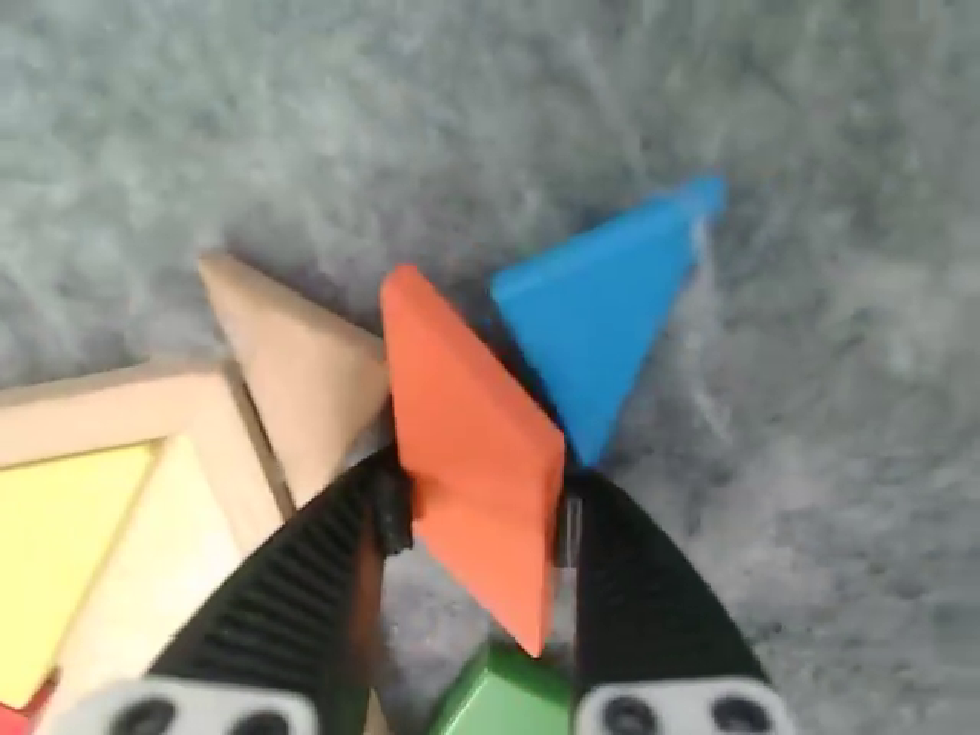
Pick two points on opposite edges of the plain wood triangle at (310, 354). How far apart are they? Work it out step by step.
Actual size ≈ 2.1 cm
Endpoints: (246, 382), (366, 331)
Size in the image = √((366 - 246)² + (382 - 331)²) = 130 px
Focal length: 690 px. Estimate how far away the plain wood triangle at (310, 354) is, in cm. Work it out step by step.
Depth = focal length × actual size / size in the image = 690 × 2.1 / 130 = 11.1 cm
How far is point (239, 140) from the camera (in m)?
0.10
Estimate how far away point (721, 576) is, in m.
0.12
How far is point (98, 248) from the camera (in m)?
0.11
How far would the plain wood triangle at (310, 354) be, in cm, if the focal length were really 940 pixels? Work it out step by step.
Depth = focal length × actual size / size in the image = 940 × 2.1 / 130 = 15.2 cm
